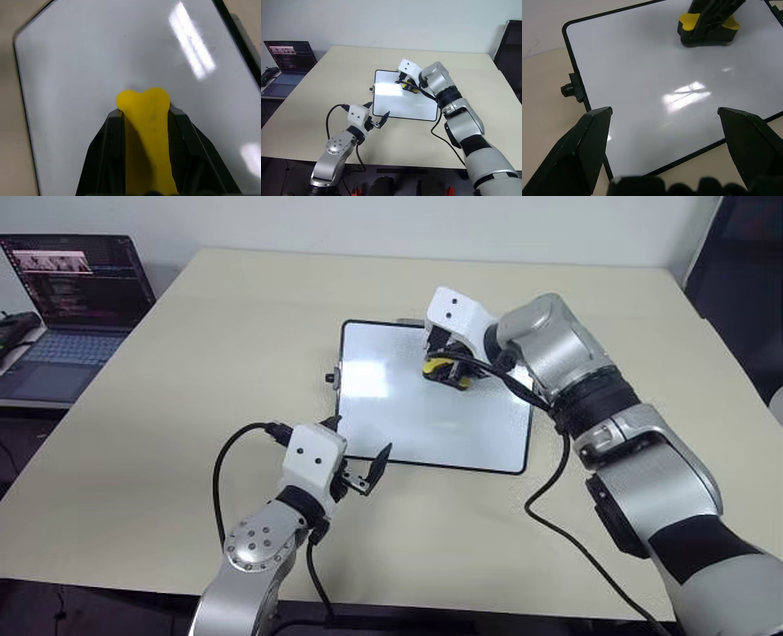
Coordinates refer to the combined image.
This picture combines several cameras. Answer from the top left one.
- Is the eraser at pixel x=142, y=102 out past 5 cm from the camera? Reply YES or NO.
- YES
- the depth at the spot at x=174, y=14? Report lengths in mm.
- Approx. 109 mm
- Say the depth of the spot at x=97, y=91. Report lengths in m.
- Approx. 0.128 m
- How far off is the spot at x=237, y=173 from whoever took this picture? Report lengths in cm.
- Approx. 9.1 cm
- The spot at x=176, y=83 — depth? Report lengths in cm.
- Approx. 10.7 cm
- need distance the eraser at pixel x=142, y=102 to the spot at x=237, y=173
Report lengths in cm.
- Approx. 6.8 cm
